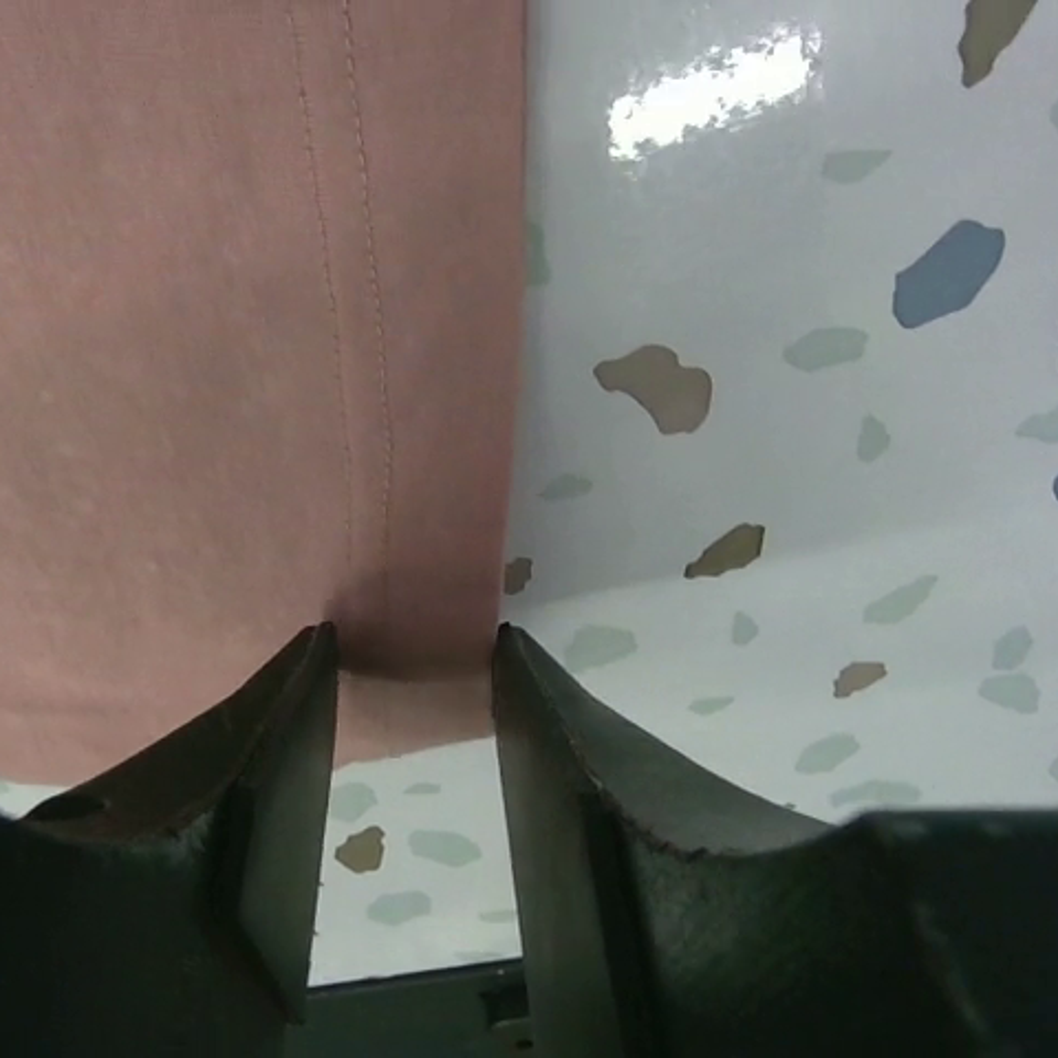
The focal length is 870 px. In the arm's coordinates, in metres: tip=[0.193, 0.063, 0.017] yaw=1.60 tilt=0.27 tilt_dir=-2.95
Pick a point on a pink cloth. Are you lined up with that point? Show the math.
Pink cloth: pixel (111, 307)
Where the gripper would land: (415, 612)
Error right in the picture ≈ -0.043 m
Error up in the picture ≈ 0.056 m
Picture right, in the arm's axes = (cos(yaw), sin(yaw)) = (cos(1.60), sin(1.60)) = (-0.029, 1.000)
Picture up, in the arm's axes = (-sin(yaw), cos(yaw)) = (-1.000, -0.029)
Move = error right · picture right + error up · picture up = -0.043 · (-0.029, 1.000) + 0.056 · (-1.000, -0.029) = (-0.055, -0.045) m
Target = tip + move = (0.193, 0.063) + (-0.055, -0.045) = (0.138, 0.018) m
Distance to move = √((-0.055)² + (-0.045)²) = 0.071 m
Lined up (within 0.02 m)? 0.071 ≥ 0.02, so no
